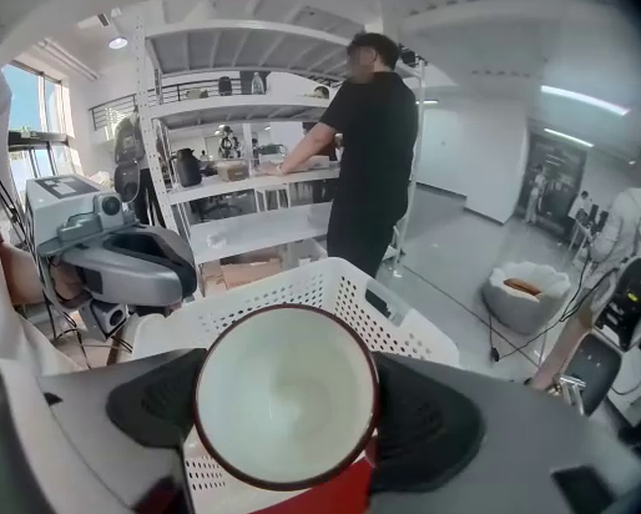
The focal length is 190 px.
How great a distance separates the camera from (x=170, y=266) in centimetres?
9.4

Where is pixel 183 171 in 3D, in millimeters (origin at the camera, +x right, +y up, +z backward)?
(-761, 502, -842)

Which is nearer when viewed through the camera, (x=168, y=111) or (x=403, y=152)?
(x=168, y=111)

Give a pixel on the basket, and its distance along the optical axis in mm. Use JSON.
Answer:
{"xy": [319, 290], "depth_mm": 368}

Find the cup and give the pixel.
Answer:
(284, 397)

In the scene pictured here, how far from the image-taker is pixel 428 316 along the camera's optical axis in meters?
1.589

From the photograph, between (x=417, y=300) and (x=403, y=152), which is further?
(x=417, y=300)

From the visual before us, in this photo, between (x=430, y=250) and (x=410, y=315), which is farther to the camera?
(x=430, y=250)

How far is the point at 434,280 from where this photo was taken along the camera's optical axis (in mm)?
2032

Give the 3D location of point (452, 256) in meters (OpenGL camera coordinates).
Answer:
(1.863, 0.012, -2.462)

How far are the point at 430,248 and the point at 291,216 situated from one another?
2.150 metres

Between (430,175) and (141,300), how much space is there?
641.9 cm

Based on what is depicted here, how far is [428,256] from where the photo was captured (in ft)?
8.012

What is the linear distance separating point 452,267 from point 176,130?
3.183 meters

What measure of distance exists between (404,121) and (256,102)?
75.2 centimetres

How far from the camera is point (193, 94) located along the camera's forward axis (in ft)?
2.391

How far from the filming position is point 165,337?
21.1 centimetres

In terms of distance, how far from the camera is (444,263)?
2.308 meters

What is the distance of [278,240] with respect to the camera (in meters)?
1.186
